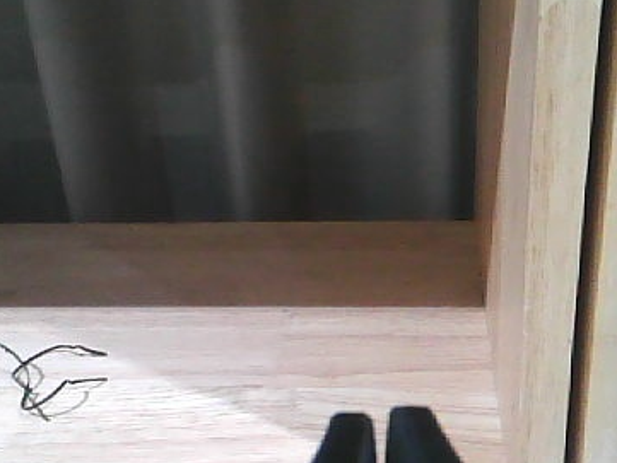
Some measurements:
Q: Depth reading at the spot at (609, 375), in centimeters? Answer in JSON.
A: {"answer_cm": 29.0}
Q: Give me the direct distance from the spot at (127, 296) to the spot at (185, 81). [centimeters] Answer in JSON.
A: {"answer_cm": 20.7}
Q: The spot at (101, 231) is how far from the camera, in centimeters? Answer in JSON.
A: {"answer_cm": 60.9}
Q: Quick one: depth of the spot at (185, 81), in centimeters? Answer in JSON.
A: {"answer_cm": 65.5}
